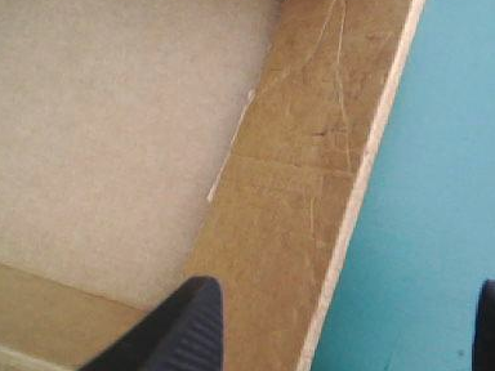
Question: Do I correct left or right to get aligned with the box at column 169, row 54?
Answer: Left, that's it.

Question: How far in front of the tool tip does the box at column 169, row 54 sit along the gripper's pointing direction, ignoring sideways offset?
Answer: The box at column 169, row 54: 20.3 cm.

